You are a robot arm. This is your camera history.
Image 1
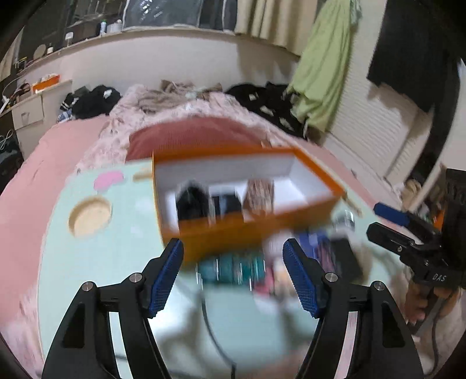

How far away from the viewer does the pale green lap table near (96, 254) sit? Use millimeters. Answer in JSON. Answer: {"value_mm": 157}
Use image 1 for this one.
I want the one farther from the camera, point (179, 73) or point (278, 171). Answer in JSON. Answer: {"value": "point (179, 73)"}
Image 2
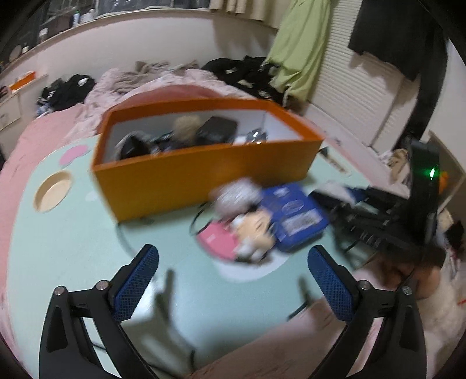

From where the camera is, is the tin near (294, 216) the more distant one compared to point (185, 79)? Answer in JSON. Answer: {"value": false}
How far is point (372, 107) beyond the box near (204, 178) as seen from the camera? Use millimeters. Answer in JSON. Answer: {"value_mm": 463}
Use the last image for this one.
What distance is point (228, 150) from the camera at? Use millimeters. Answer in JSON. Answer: {"value_mm": 135}
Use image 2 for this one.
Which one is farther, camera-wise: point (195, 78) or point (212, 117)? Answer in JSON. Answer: {"value": "point (195, 78)"}
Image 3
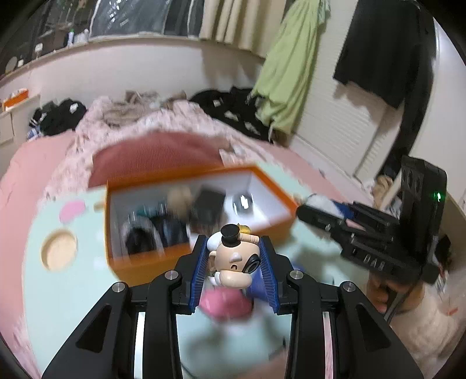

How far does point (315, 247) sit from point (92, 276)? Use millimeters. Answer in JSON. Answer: {"value_mm": 334}
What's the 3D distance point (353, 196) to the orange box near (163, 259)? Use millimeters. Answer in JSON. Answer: {"value_mm": 960}
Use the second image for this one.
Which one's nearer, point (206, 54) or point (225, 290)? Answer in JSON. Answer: {"value": "point (225, 290)"}
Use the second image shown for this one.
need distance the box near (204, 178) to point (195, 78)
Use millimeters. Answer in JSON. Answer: {"value_mm": 1011}
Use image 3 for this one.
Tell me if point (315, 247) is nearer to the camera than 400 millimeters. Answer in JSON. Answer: {"value": true}
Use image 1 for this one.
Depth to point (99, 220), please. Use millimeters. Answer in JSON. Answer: {"value_mm": 194}
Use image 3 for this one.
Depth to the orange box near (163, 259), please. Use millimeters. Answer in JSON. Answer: {"value_mm": 137}
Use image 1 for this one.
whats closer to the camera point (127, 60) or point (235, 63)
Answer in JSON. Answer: {"value": "point (127, 60)"}
